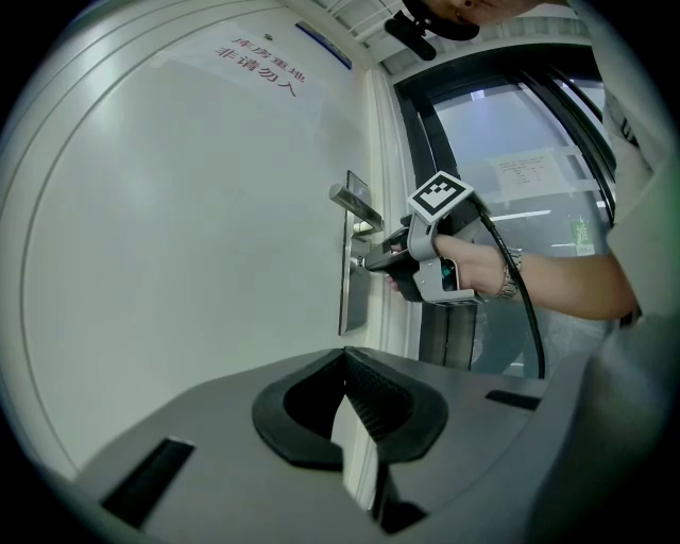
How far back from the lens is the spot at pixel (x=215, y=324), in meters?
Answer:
0.137 m.
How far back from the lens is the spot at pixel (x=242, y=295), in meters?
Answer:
0.161 m.
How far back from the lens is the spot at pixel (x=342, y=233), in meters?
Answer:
0.289 m.
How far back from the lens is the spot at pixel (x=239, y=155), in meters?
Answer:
0.155 m.
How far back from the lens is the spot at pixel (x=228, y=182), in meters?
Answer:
0.149 m.
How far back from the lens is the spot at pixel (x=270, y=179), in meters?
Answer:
0.189 m.
